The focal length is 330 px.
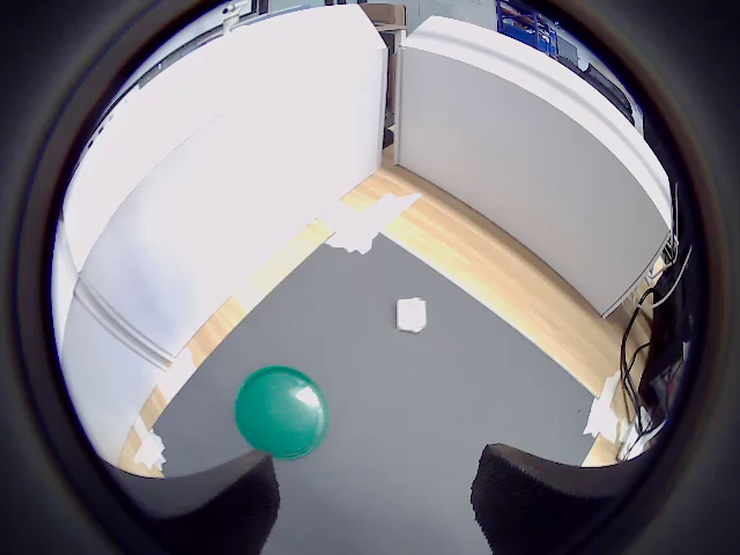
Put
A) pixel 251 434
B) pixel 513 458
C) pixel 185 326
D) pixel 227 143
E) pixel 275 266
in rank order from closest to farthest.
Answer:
1. pixel 513 458
2. pixel 227 143
3. pixel 251 434
4. pixel 185 326
5. pixel 275 266

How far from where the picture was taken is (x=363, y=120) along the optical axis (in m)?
0.304

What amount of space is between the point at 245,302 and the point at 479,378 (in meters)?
0.234

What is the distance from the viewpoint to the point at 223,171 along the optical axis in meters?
0.209

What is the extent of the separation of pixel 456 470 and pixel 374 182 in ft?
1.097

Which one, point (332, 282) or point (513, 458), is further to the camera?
point (332, 282)

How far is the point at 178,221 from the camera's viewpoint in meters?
0.197

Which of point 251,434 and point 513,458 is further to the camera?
point 251,434

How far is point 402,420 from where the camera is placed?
251 millimetres

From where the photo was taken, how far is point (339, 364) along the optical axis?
277 millimetres

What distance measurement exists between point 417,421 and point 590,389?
200 mm

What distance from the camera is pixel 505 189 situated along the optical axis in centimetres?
30.1

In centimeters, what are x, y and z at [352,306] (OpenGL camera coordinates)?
(-2.0, -1.8, -30.4)

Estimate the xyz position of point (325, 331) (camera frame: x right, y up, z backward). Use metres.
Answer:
(-0.043, -0.040, -0.293)

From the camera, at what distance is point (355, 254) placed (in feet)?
1.091

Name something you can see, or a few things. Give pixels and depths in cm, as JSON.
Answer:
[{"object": "mat", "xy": [405, 393], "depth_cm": 26.3}]

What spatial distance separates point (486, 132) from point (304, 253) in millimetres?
226

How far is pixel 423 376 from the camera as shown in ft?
0.887
